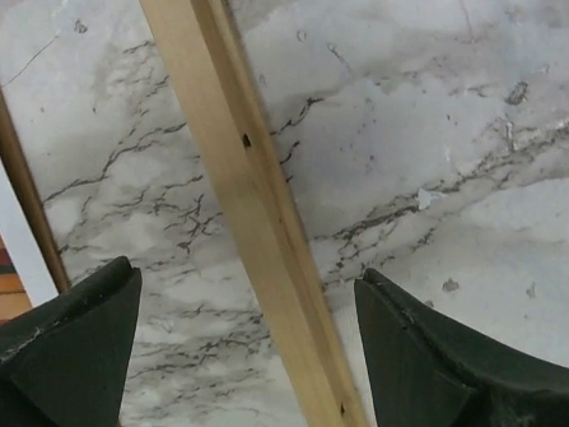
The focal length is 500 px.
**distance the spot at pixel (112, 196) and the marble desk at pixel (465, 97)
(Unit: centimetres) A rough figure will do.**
13 cm

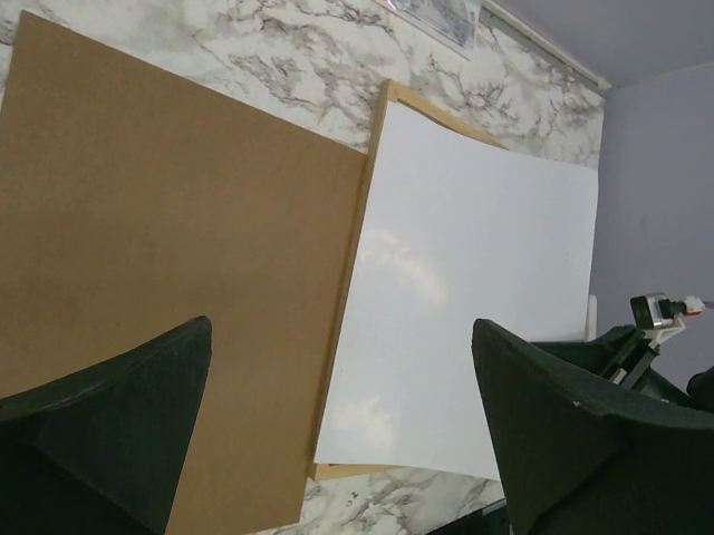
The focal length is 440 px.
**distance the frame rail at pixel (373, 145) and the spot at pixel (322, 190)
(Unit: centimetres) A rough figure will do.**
8 cm

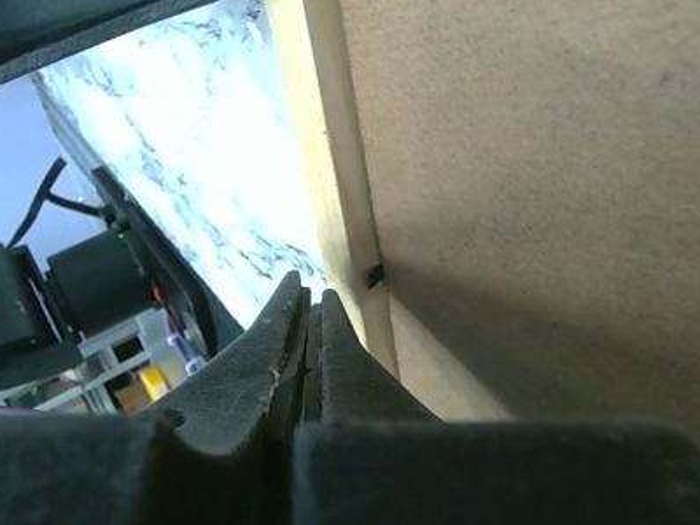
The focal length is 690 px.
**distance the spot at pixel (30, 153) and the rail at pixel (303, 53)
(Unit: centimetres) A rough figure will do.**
66 cm

